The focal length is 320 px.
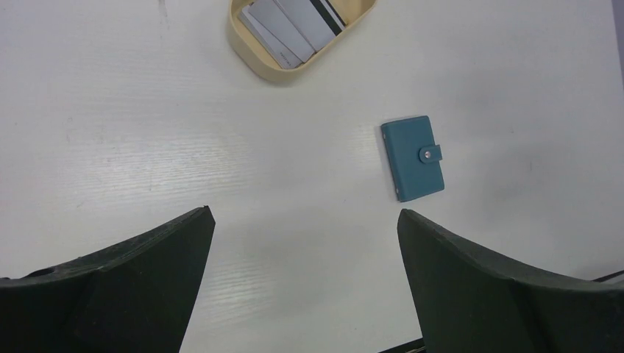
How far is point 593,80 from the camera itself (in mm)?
602

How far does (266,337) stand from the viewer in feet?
1.133

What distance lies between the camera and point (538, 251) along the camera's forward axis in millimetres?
514

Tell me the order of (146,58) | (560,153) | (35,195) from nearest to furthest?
(35,195) < (146,58) < (560,153)

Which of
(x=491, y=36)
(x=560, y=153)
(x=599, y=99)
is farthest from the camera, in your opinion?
(x=599, y=99)

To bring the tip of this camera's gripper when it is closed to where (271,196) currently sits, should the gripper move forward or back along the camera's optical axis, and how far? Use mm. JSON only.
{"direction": "forward", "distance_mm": 208}

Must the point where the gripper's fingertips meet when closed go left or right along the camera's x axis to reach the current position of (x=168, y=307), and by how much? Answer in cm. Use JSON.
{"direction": "left", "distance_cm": 4.5}

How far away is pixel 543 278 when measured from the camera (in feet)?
0.238

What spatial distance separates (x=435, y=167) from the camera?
1.406ft

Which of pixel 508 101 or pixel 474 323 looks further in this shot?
pixel 508 101

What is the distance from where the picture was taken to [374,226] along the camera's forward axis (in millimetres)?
404

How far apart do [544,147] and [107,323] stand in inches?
25.31

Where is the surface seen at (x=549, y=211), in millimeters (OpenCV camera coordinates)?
(391, 52, 531)

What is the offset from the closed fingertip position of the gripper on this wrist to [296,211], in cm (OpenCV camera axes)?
(-1.9, 1.9, 21.7)

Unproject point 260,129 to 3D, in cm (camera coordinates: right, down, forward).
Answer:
(-6.2, -5.7, 35.8)

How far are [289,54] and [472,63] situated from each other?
0.975ft

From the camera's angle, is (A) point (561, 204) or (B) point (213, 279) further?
(A) point (561, 204)

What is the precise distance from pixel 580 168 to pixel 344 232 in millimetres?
487

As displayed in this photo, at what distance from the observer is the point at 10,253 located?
0.887ft

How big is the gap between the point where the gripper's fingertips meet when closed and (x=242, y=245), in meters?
0.214

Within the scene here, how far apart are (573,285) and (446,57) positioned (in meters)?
0.470

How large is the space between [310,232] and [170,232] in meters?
0.269

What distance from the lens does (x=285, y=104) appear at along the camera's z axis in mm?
370

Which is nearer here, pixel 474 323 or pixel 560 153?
pixel 474 323

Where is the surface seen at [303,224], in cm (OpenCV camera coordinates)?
(-1.5, 5.1, 36.9)

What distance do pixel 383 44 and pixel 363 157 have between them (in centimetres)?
15.8

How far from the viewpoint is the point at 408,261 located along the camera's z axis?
13.4 cm
